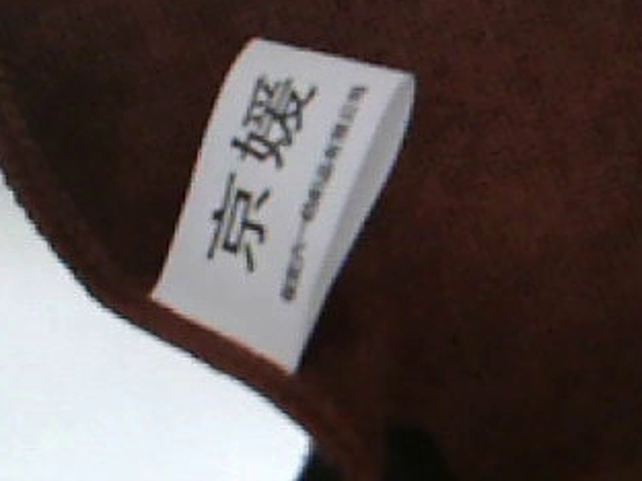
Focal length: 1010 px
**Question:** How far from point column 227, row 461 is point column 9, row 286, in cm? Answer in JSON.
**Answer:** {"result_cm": 5.0}

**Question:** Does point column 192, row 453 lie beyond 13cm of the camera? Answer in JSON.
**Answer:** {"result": true}

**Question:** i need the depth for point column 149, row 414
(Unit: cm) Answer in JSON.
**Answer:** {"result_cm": 18.1}

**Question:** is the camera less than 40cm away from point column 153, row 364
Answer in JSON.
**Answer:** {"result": true}

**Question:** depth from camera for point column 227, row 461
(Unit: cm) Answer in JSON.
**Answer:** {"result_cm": 18.6}

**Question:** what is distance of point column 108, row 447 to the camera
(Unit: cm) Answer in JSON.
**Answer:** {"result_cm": 18.3}

